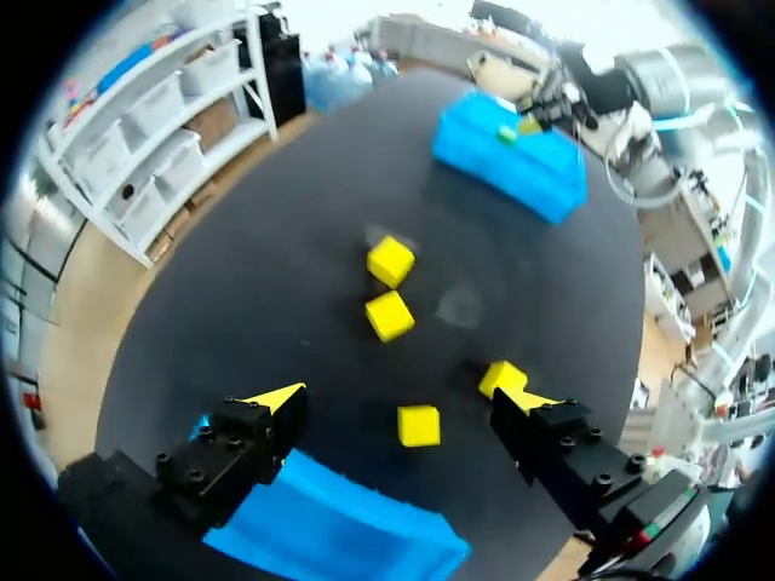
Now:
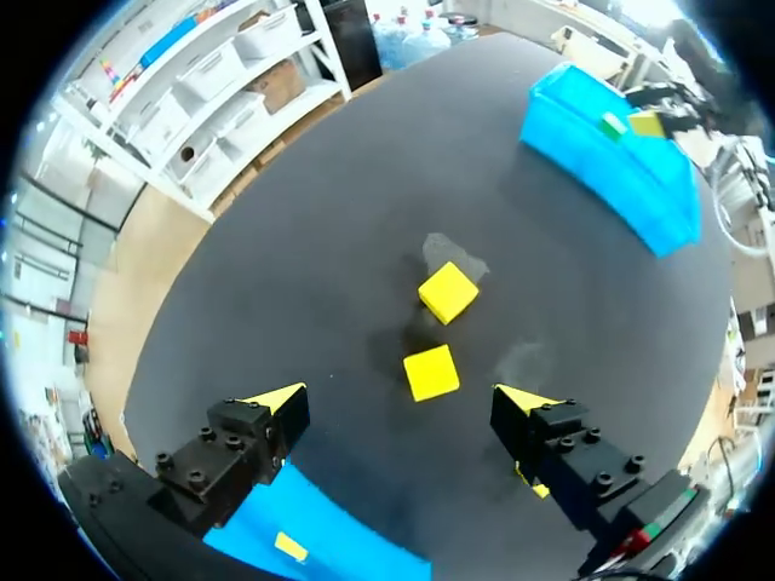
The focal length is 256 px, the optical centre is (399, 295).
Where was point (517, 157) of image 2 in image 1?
[431, 170]
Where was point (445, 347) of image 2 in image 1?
[398, 296]
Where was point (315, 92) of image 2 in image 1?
[244, 131]
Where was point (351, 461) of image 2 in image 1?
[339, 421]
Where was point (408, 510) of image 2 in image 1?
[402, 460]
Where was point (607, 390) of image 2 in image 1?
[536, 324]
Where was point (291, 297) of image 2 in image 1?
[265, 287]
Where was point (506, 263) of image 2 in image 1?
[431, 242]
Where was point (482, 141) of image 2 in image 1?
[403, 160]
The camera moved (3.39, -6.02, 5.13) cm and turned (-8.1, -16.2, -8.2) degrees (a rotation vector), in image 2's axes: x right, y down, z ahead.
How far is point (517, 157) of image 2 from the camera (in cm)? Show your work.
In image 1: (431, 170)
Lens distortion: too large to triangulate
Depth ≈ 22.3 cm
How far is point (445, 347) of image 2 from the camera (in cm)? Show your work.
In image 1: (398, 296)
Lens distortion: small
Corrected for the turn = (398, 296) rotated by (8.1, 16.2, 8.2) degrees = (475, 264)
Parallax in y = 264 - 347 = -83 px
Pixels from centre = 264 - 295 = -31 px
Depth = (focal length × move down - pixels from centre × move ahead) / parallax = (256 × (-6.02) - (-31) × 5.13) / (-83) = (-1541.12 - (-159.03)) / (-83) = -1382.09 / (-83) = 16.7 cm
